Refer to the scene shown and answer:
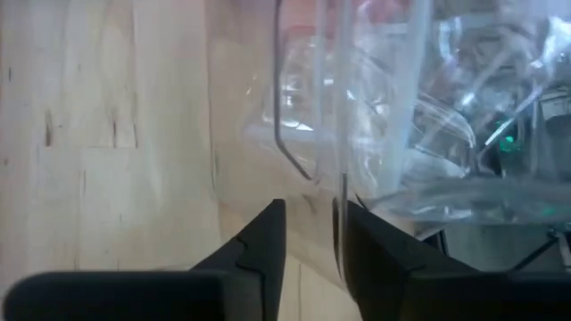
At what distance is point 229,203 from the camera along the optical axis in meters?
0.193

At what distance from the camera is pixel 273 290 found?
0.245 feet

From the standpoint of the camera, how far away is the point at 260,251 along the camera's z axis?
0.067m

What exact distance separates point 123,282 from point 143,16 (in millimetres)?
177

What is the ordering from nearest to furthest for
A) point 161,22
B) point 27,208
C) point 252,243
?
point 252,243 → point 27,208 → point 161,22

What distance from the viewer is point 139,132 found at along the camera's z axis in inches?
6.95

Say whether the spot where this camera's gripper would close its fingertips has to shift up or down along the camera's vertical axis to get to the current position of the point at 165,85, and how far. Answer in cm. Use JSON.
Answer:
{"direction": "up", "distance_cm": 6.8}

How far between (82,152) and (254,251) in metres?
0.146

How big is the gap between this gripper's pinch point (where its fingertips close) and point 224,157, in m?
0.100

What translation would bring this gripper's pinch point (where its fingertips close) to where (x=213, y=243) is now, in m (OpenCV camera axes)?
(-0.057, 0.034, 0.077)

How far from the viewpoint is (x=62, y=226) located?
14.8 cm

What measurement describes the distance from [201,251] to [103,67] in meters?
0.124

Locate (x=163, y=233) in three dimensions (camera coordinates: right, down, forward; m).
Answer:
(-0.073, 0.042, 0.173)

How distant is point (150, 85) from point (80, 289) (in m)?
0.169

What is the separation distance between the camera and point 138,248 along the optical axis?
16.4 cm

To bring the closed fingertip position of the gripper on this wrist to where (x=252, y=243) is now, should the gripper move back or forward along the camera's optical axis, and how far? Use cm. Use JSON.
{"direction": "back", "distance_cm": 3.9}

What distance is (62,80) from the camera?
0.157 meters

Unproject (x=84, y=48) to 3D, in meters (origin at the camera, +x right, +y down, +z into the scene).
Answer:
(-0.107, -0.061, 0.152)

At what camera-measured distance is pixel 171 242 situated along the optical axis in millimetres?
174

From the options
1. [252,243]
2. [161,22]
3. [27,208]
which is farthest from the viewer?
[161,22]

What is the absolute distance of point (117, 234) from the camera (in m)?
0.160

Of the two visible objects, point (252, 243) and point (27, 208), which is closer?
point (252, 243)

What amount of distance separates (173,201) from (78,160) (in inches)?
2.21

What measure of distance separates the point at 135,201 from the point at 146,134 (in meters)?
0.042

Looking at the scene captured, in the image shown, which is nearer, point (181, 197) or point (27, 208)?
point (27, 208)

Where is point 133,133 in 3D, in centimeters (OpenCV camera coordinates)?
(-9.3, -1.8, 17.5)

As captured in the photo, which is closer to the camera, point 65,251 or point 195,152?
point 65,251
